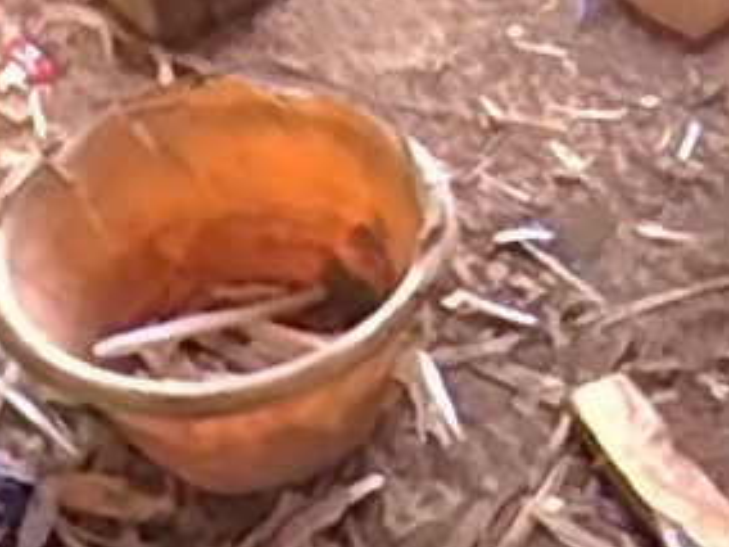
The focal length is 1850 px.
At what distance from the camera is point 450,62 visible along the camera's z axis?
133.4 cm

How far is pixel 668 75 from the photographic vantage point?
1.285 m

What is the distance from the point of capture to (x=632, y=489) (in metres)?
1.061

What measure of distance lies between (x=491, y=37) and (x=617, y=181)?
0.591 feet

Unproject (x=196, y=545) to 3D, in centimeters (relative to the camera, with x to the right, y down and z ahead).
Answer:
(-9.5, 15.5, 107.3)

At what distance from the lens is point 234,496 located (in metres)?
1.089

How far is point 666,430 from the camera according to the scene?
1076mm

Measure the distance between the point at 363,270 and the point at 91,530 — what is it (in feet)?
0.724

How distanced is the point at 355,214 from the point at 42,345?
0.675 ft

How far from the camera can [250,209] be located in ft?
3.763

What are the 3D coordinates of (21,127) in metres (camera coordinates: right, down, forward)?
(-0.243, -0.105, 1.349)

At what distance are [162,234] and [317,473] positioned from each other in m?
0.176

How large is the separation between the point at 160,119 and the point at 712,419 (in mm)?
374

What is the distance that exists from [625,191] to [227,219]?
0.867ft

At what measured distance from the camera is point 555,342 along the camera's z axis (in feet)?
3.825

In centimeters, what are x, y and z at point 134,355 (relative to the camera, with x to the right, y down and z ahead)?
(-13.9, 5.0, 114.6)

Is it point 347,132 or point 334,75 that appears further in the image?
point 334,75

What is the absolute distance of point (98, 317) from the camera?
3.674 feet

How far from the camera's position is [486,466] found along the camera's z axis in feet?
3.645
